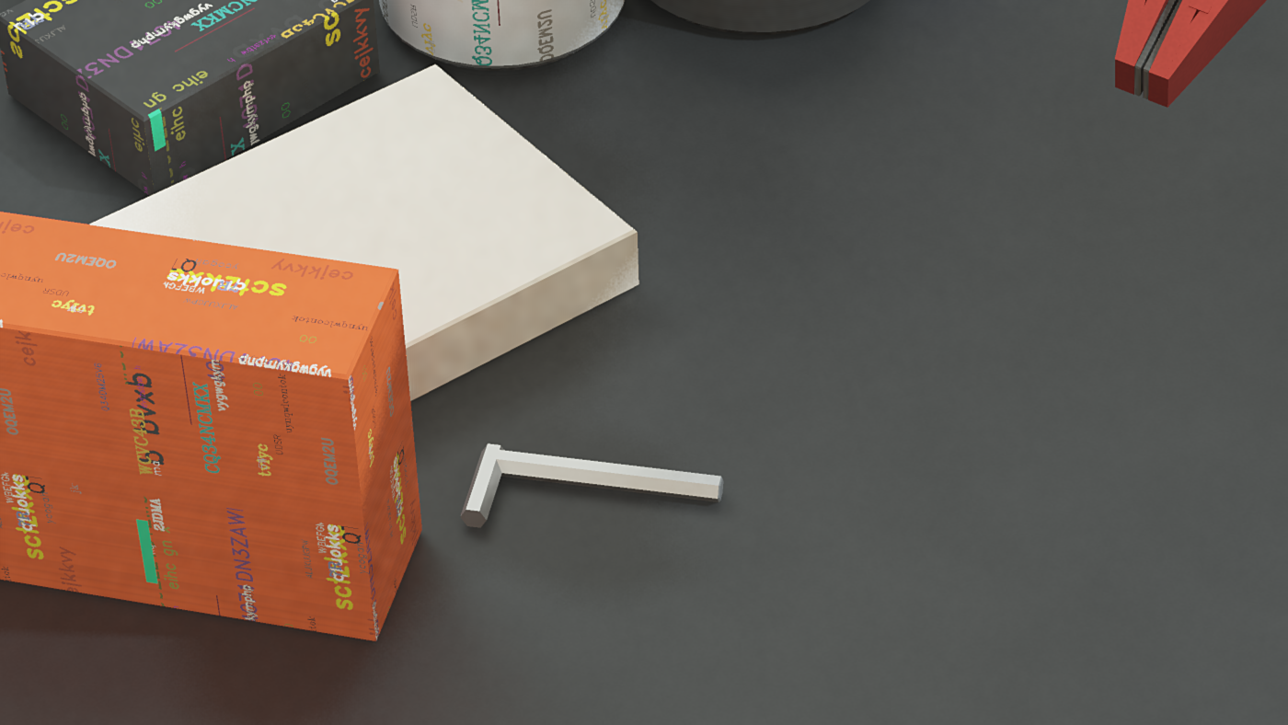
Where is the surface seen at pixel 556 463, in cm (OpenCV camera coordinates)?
(-2.2, 2.6, 89.1)

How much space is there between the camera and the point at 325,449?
81.2 centimetres

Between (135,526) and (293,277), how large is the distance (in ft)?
0.252

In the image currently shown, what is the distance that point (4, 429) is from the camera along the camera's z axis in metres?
0.834

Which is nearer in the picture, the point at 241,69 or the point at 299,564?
the point at 299,564

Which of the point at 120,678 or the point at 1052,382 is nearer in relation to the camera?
the point at 120,678

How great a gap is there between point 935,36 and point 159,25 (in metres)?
0.228

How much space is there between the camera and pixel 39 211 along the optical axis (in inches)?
38.61

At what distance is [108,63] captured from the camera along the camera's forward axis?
0.982m

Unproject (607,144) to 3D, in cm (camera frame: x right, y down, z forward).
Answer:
(-1.0, -6.2, 99.8)

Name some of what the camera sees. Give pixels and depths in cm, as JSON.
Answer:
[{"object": "hex key", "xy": [578, 476], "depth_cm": 89.0}]

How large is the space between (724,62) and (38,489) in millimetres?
275

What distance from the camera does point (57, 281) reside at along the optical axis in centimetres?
82.2

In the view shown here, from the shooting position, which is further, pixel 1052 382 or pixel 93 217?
pixel 93 217

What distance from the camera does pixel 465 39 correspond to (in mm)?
1013

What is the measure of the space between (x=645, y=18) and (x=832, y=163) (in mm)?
88

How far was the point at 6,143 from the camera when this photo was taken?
100.4cm

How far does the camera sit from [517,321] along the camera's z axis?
927 mm
